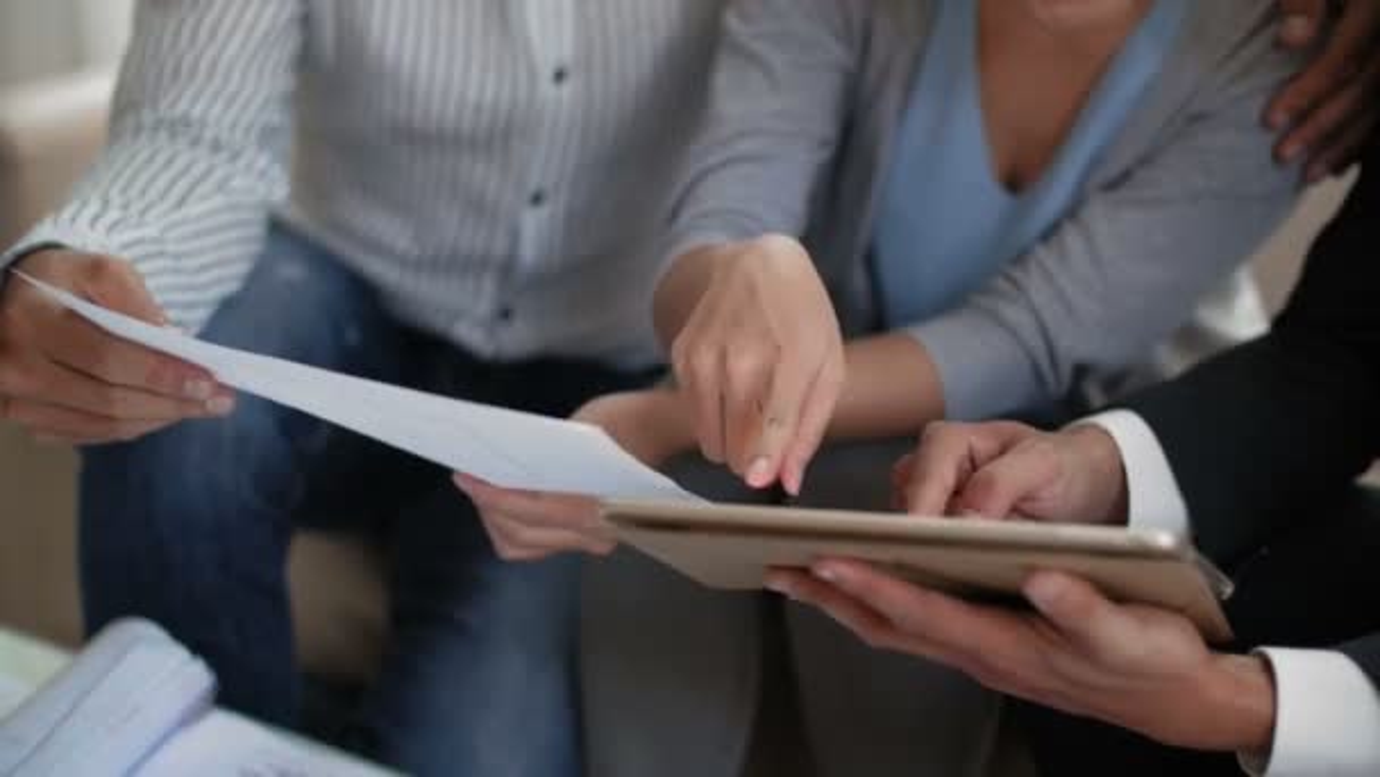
Question: What is the maximum extent of the tablet?
a) 47 cm b) 22 cm c) 32 cm
Answer: b

Question: I'd like the real length of the white paper document near (x=416, y=416), please.
a) 27 cm b) 55 cm c) 7 cm d) 13 cm
Answer: a

Question: depth of the white paper document near (x=416, y=416)
a) 40 cm b) 9 cm c) 83 cm d) 19 cm
Answer: c

